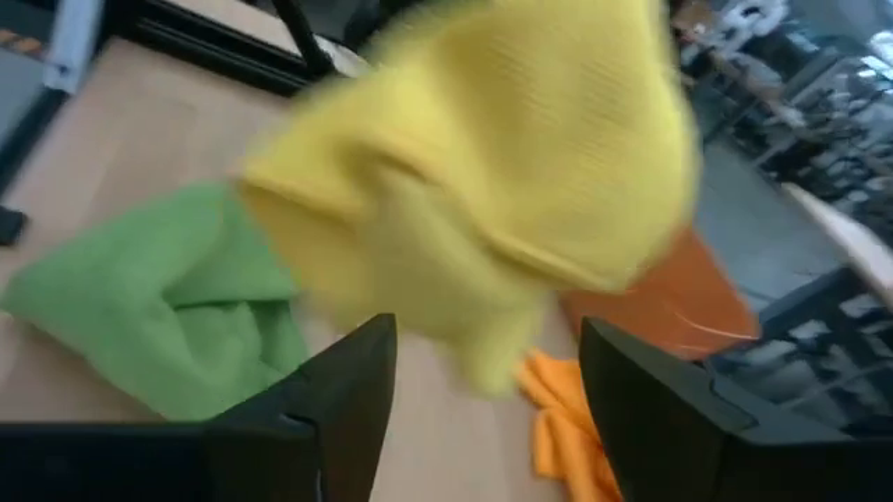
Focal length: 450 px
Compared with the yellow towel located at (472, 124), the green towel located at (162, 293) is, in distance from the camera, farther.
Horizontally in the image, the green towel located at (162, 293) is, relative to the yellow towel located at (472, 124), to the left.
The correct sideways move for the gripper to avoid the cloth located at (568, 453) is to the left.
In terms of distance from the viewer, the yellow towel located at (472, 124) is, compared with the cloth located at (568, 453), closer.
